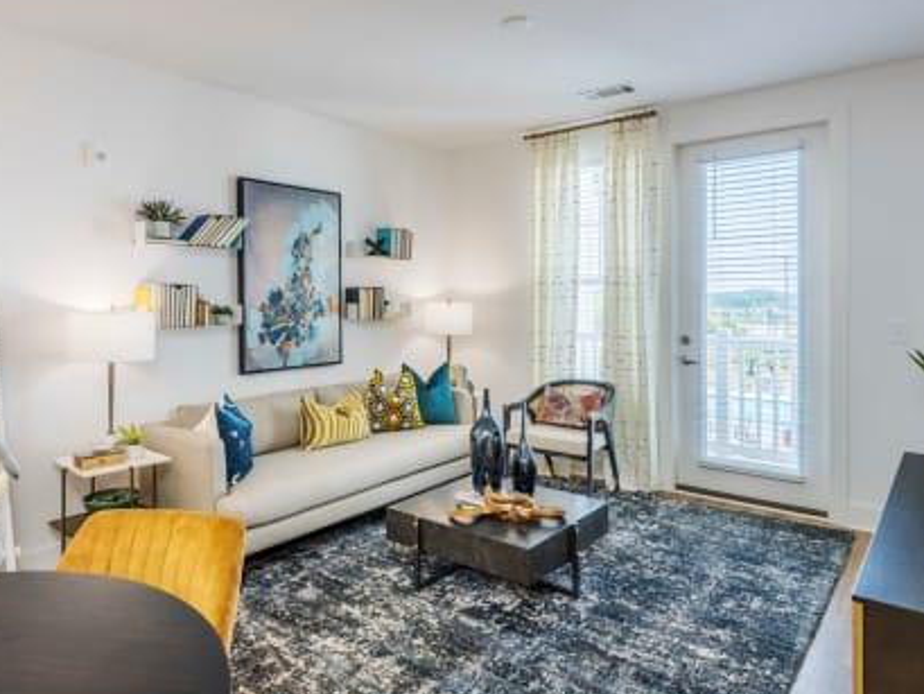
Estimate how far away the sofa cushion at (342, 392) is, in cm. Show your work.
Endpoints: (314, 396), (365, 389)
True size ≈ 34.5 cm
Size in the image = √((365 - 314)² + (396 - 389)²) = 51 px
Focal length ≈ 700 px
Depth = focal length · true size / size in the image = 700 · 34.5 / 51 = 473.5 cm
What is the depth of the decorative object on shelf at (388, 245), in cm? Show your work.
Endpoints: (363, 240), (413, 244)
True size ≈ 37.5 cm
Size in the image = √((413 - 363)² + (244 - 240)²) = 50 px
Depth = focal length · true size / size in the image = 700 · 37.5 / 50 = 525.0 cm
